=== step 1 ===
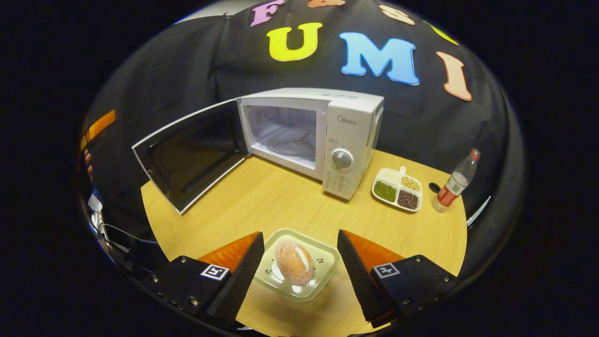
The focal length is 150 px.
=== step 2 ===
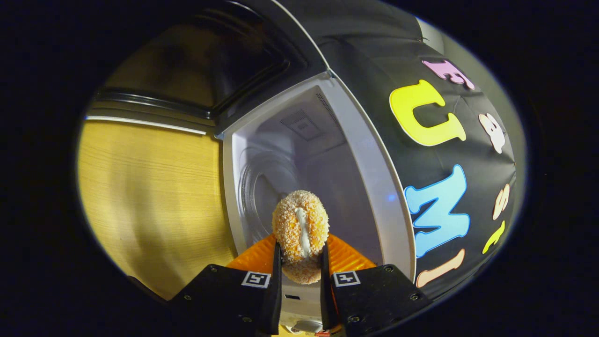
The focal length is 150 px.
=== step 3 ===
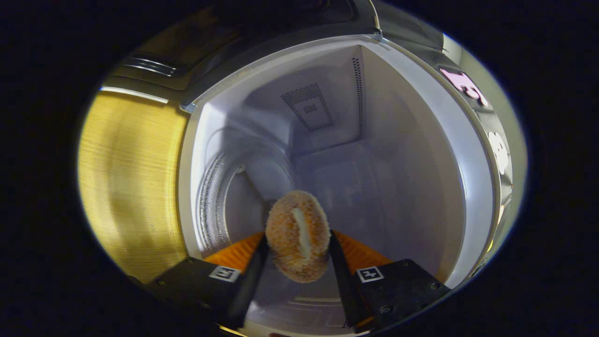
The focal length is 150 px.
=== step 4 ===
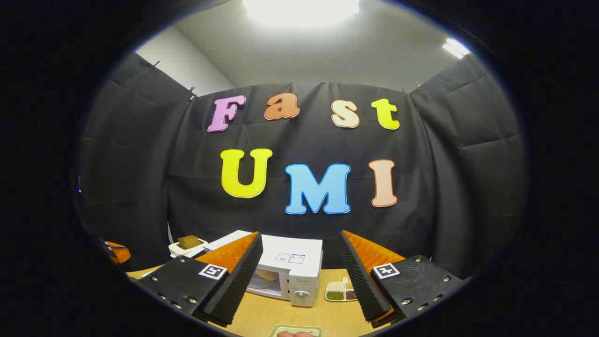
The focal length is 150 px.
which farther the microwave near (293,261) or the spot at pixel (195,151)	spot at pixel (195,151)
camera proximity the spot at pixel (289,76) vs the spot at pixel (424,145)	spot at pixel (424,145)
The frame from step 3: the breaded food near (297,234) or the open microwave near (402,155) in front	breaded food
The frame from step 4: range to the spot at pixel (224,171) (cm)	78.5
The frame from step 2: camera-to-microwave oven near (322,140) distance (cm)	36.8
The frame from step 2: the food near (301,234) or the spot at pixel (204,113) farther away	spot at pixel (204,113)
